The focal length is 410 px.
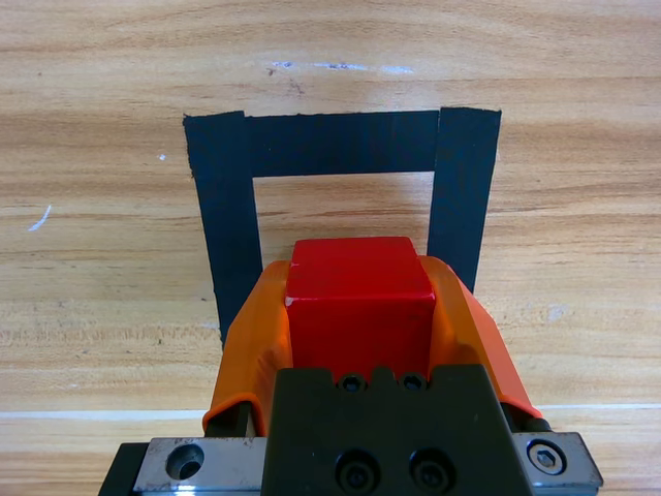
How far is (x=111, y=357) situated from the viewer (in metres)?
0.174

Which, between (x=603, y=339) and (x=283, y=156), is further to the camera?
(x=603, y=339)

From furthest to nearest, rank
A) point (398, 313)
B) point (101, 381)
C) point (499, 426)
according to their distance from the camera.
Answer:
point (101, 381)
point (398, 313)
point (499, 426)

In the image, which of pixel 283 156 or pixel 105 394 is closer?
pixel 283 156

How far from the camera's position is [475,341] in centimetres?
9.4

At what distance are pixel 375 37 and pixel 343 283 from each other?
0.074m

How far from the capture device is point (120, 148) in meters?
0.135

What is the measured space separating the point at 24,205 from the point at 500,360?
6.39 inches

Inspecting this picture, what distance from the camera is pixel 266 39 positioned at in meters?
0.121

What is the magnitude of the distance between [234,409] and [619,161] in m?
0.144

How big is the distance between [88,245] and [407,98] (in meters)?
0.126

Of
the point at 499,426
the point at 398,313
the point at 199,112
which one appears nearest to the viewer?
the point at 499,426

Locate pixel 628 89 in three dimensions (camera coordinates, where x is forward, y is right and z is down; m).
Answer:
(0.127, 0.094, -0.051)

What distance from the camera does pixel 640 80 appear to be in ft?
0.412

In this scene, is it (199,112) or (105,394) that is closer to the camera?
(199,112)

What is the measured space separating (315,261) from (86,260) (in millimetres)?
92

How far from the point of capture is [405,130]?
133 mm

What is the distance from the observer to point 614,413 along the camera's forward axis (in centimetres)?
18.8

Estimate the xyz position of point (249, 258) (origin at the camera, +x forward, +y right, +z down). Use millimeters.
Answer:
(153, -30, 3)

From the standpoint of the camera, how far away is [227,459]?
0.234ft

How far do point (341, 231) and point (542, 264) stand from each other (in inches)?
3.06

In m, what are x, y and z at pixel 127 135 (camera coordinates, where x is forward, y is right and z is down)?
(0.133, -0.067, -0.038)

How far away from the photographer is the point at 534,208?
0.144m
